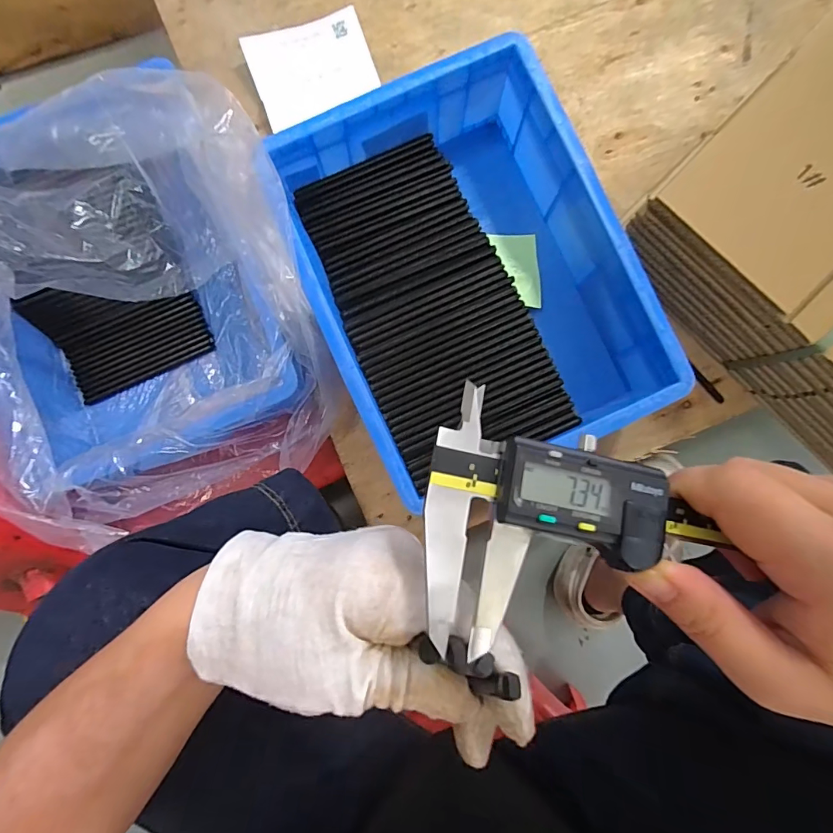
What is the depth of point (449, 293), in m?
0.427
